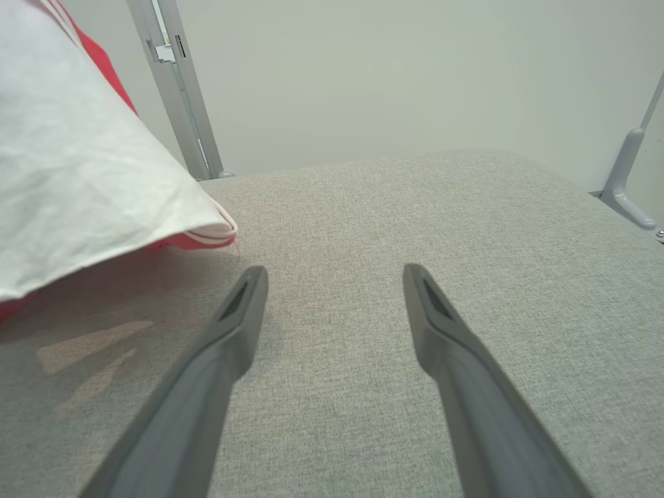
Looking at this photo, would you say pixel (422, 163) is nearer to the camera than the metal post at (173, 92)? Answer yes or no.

Yes.

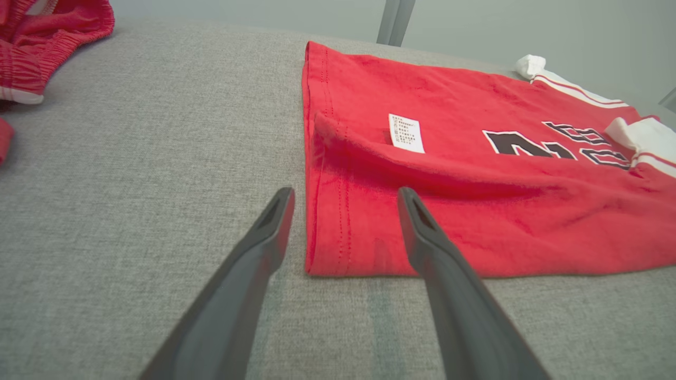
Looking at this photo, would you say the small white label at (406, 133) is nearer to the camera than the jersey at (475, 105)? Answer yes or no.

Yes.

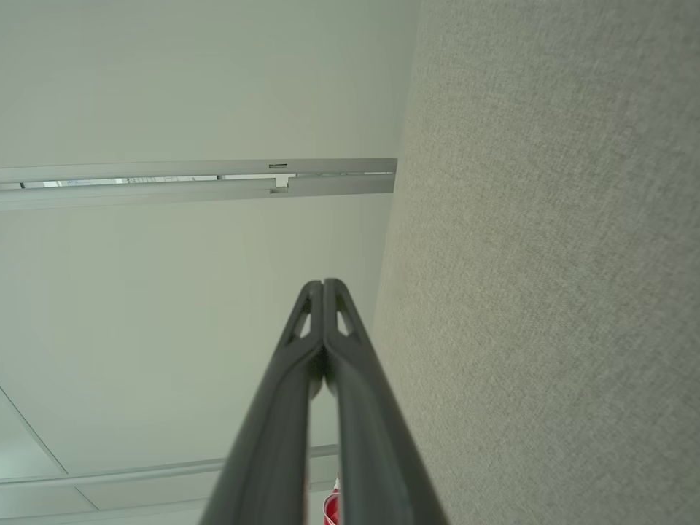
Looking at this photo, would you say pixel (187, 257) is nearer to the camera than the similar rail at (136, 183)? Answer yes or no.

No.

